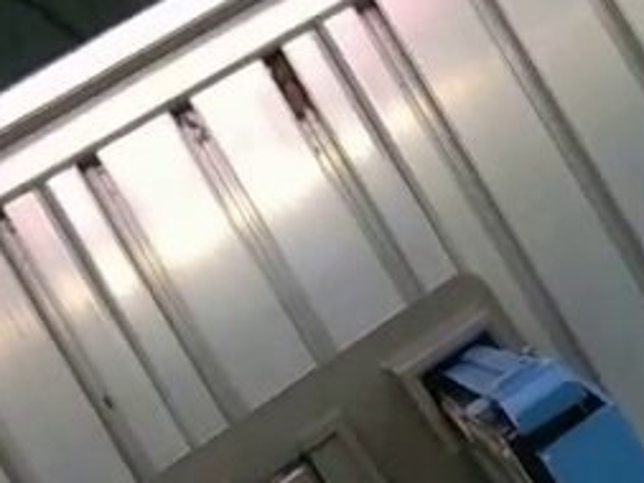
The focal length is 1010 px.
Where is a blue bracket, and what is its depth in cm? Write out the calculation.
Position in the image: (556, 418)
Edge pixels: (534, 461), (604, 394)
Size in pixels = sqrt((604 - 534)^2 + (461 - 394)^2) = 97 px
Physical size ≈ 2.2 cm
Depth = focal length * physical size / size in pixels = 1010 * 2.2 / 97 = 22.9 cm
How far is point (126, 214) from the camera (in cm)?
38.2
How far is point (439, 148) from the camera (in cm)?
38.3
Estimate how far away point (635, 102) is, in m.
0.39
